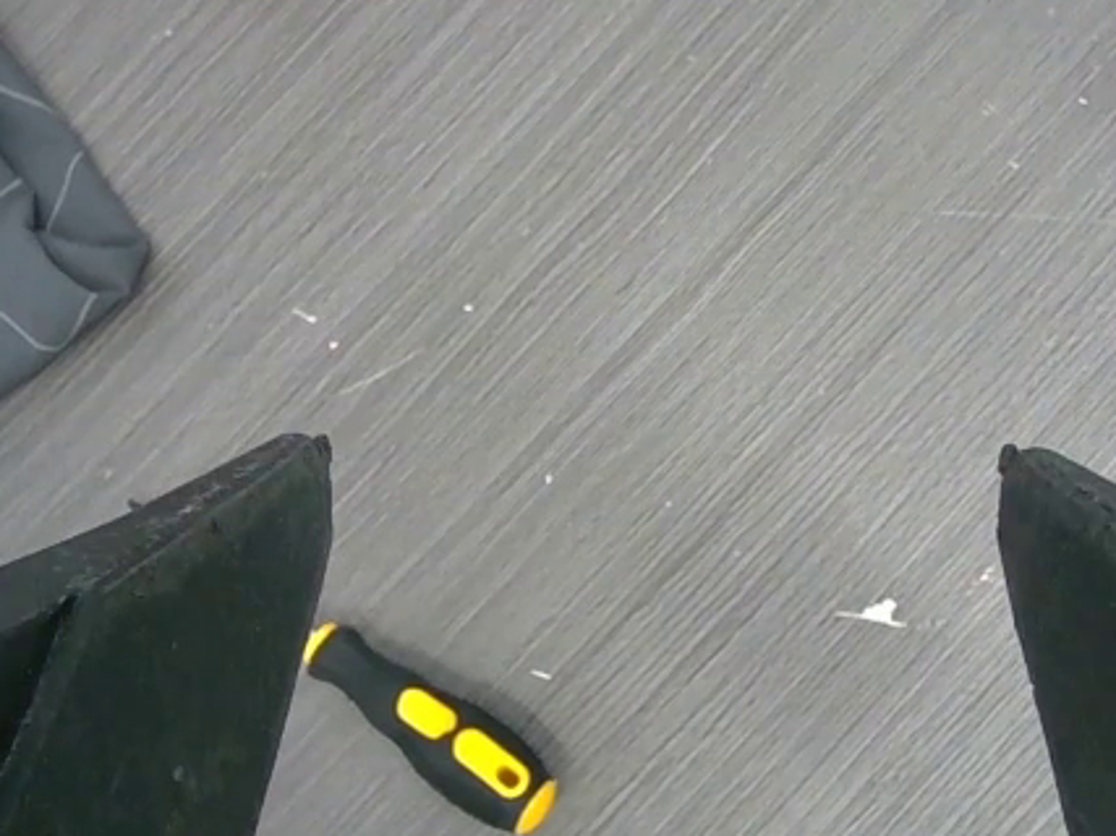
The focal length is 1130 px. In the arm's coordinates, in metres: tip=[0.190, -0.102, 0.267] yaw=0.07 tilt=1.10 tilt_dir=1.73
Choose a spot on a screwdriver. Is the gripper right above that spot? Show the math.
Screwdriver: at (474, 761)
Going straight down, the gripper lands at: (794, 532)
Gap right in the image ≈ -0.104 m
Gap up in the image ≈ -0.075 m
Image right, in the arm's axes = (cos(yaw), sin(yaw)) = (cos(0.07), sin(0.07)) = (0.998, 0.070)
Image up, in the arm's axes = (-sin(yaw), cos(yaw)) = (-0.070, 0.998)
Move = gap right * image right + gap up * image up = -0.104 * (0.998, 0.070) + (-0.075) * (-0.070, 0.998) = (-0.099, -0.082) m
Target = tip + move = (0.190, -0.102) + (-0.099, -0.082) = (0.091, -0.184) m
Length of the move = sqrt((-0.099)^2 + (-0.082)^2) = 0.129 m
Lined up (within 0.02 m)? 0.129 >= 0.02, so no
